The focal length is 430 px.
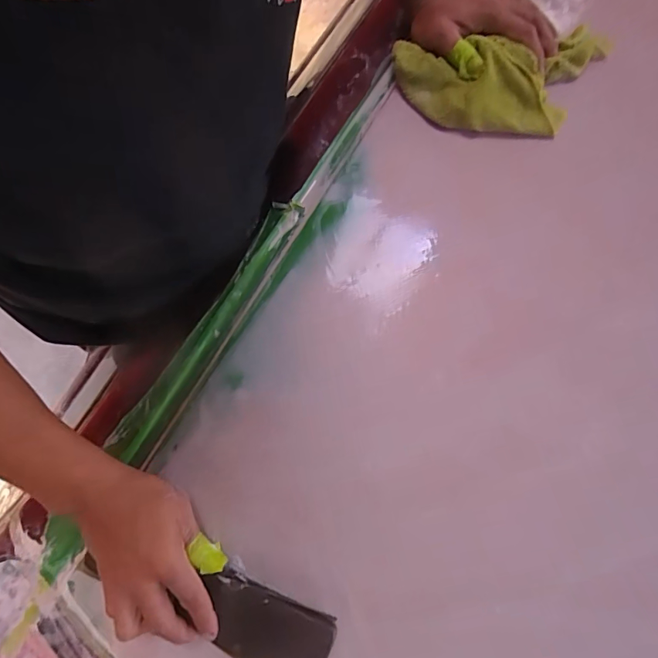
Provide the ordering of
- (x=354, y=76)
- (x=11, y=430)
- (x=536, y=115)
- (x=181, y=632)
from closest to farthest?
(x=11, y=430)
(x=181, y=632)
(x=536, y=115)
(x=354, y=76)

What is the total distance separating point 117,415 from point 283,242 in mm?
238

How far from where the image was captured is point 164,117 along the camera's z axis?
14.46 inches

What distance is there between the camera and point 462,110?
16.83 inches

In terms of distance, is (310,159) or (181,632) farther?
(310,159)

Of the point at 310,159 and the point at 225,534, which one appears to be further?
the point at 310,159

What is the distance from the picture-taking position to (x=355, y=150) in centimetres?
45.8

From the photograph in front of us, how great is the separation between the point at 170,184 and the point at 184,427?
0.226 m

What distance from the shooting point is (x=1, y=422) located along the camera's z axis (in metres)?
0.321

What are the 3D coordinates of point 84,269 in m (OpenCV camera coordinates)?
(-0.206, -0.051, 0.364)

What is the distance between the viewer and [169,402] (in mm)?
418

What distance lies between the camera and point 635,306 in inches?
32.64

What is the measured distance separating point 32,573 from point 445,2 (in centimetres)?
70.2

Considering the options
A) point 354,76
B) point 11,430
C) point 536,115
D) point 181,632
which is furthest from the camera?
point 354,76

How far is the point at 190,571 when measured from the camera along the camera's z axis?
0.352 m

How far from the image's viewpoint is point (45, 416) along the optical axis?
1.109ft

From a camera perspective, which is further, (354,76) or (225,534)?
(354,76)

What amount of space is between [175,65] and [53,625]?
21.19 inches

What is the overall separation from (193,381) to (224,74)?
277 millimetres

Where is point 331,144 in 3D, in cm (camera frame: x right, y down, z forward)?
(0.3, -19.6, 45.9)

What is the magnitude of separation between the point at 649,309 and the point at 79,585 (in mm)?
968

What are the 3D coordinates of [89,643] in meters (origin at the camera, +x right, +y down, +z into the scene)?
(-0.227, 0.299, 0.409)

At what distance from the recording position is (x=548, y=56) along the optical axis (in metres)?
0.442
